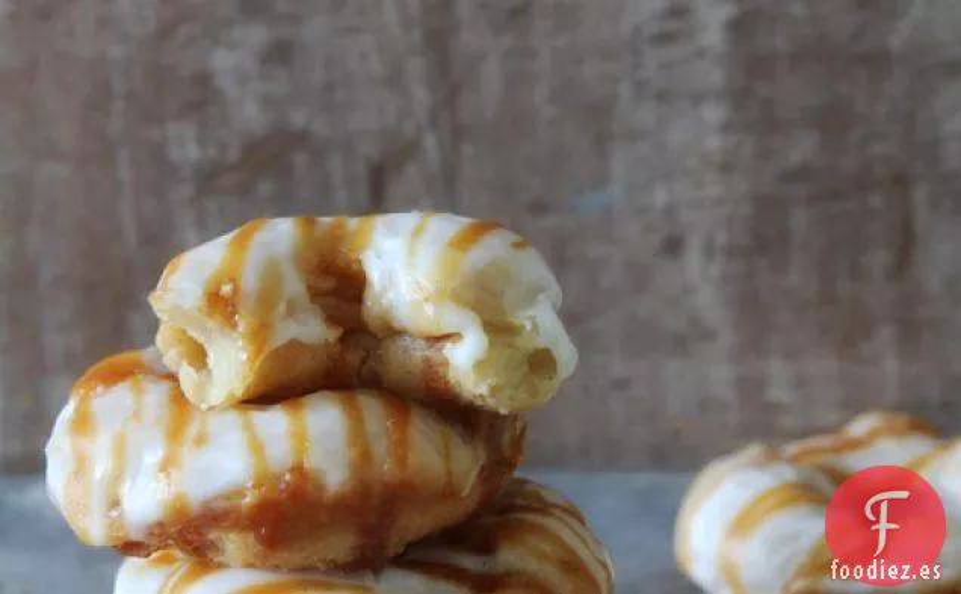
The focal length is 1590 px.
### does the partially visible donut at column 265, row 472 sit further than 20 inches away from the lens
no

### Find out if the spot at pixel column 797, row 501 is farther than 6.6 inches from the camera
yes

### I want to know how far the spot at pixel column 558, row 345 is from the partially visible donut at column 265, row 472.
The partially visible donut at column 265, row 472 lies at a distance from the spot at pixel column 558, row 345 of about 2.2 inches.

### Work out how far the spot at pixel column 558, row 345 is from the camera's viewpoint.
In this image, the depth of the spot at pixel column 558, row 345 is roughly 11.2 inches.

